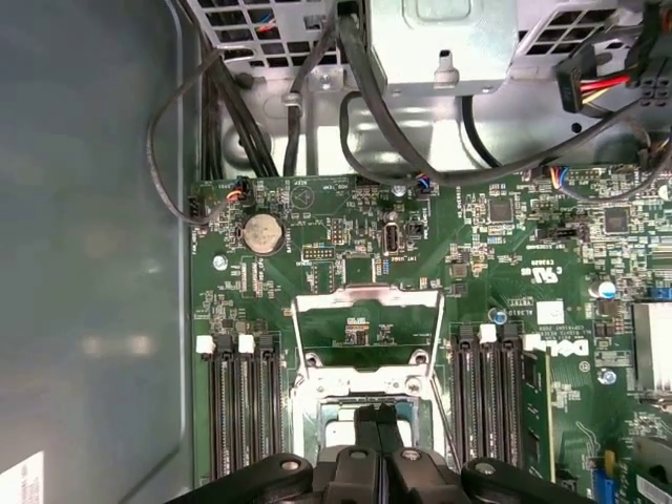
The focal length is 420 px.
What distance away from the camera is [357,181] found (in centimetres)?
21.7

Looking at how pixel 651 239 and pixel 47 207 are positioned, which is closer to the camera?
pixel 47 207

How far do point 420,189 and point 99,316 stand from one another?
0.150 meters

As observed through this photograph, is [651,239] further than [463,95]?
Yes

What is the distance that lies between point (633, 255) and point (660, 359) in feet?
0.169

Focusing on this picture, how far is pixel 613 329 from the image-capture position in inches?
8.15

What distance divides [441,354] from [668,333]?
107 millimetres

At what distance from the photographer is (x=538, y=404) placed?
0.186m

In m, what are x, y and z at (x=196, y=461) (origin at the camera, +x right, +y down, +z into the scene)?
(-0.071, 0.104, 0.213)

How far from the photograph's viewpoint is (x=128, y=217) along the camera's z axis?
0.543ft

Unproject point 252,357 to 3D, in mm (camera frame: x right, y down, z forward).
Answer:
(-41, 49, 210)

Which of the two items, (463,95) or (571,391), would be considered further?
(571,391)

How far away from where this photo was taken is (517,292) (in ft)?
0.693

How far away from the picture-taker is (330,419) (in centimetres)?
20.6

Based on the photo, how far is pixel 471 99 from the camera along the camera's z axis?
0.727 feet

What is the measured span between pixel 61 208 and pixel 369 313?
141mm

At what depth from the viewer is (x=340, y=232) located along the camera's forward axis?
0.217m

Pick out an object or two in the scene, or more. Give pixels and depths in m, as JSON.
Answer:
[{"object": "cpu cover", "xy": [368, 300], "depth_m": 0.205}]
